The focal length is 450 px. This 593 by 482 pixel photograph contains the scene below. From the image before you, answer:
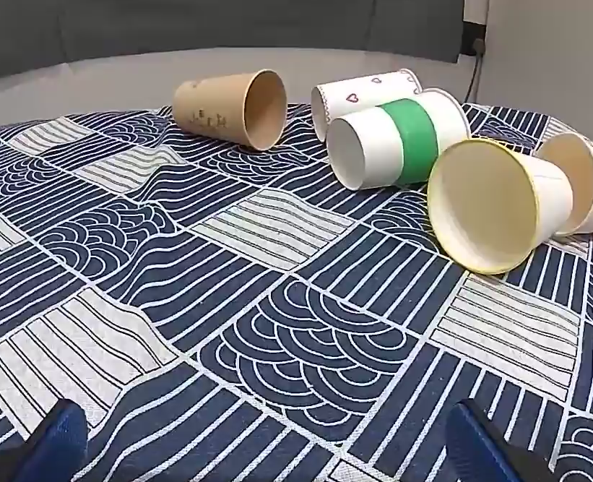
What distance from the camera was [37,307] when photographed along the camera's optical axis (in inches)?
7.56

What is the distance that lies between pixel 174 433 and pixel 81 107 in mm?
965

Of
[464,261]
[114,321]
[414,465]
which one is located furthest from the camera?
[464,261]

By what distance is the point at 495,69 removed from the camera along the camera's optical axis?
3.209ft

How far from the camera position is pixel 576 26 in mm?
677

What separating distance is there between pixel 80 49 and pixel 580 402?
103.4 centimetres

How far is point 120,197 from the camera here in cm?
29.4

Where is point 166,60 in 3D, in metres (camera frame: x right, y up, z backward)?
(-0.278, 0.403, -0.895)

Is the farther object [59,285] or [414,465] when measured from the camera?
[59,285]

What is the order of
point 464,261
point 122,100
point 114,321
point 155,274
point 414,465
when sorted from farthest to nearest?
1. point 122,100
2. point 464,261
3. point 155,274
4. point 114,321
5. point 414,465

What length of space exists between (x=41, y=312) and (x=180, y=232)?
9.7 cm

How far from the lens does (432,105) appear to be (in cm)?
30.9

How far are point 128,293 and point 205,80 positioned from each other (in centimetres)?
23.8

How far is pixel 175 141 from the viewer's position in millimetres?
379

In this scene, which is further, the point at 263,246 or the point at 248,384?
the point at 263,246

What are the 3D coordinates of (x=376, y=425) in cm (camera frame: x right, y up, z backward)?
(3.1, -6.8, -15.4)

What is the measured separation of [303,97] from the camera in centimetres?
100.5

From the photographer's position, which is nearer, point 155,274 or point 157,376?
point 157,376

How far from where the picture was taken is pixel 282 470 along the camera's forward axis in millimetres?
135

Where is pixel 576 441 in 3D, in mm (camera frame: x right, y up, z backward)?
(120, -80, -145)

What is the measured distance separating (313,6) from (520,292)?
866 mm

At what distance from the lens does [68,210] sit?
0.277 meters

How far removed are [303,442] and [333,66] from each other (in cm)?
96.4
